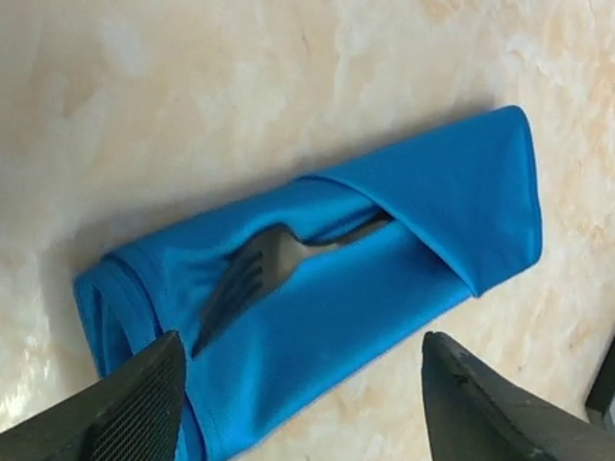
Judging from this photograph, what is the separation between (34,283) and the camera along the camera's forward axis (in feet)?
0.555

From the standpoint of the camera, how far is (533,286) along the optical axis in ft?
1.405

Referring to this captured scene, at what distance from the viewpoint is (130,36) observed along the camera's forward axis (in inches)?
7.02

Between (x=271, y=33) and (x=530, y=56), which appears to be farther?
(x=530, y=56)

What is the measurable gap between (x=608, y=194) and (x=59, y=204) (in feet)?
1.510

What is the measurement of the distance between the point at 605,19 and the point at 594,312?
0.818 ft

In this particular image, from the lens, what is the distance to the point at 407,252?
0.870 feet

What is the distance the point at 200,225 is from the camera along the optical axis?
0.639ft

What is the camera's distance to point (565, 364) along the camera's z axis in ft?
1.685

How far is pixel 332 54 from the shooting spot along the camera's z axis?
0.240 metres

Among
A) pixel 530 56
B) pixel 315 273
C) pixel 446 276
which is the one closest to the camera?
pixel 315 273

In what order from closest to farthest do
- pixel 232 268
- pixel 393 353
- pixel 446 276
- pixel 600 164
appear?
1. pixel 232 268
2. pixel 446 276
3. pixel 393 353
4. pixel 600 164

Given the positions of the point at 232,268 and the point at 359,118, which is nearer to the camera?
the point at 232,268

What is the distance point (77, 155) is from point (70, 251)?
27 mm

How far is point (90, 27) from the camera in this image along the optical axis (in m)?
0.170

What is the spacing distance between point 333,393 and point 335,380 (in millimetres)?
48

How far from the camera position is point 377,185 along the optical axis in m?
0.247

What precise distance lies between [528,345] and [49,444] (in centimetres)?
41.7

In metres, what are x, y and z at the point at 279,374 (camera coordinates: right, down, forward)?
(-0.010, 0.052, 0.217)

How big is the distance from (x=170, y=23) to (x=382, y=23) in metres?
0.104

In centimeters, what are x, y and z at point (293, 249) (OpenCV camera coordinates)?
(-0.5, 0.7, 21.8)

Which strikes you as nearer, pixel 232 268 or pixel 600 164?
pixel 232 268

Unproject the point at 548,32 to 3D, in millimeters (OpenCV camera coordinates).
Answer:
(142, -117, 370)
